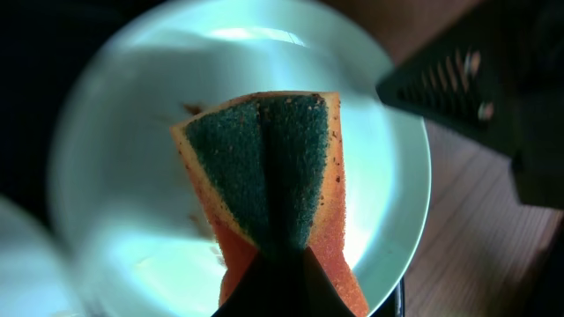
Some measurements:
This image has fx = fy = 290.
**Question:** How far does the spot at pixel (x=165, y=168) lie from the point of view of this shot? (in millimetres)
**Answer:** 139

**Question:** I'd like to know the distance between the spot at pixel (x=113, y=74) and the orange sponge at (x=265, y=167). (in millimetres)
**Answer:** 91

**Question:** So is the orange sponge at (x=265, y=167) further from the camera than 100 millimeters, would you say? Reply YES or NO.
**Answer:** NO

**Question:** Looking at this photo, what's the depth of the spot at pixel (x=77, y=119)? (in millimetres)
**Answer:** 119

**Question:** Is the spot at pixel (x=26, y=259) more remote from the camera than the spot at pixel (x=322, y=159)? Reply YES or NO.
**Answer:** YES

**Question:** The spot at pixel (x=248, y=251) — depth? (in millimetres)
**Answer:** 84

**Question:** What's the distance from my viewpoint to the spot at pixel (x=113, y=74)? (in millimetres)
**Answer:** 126

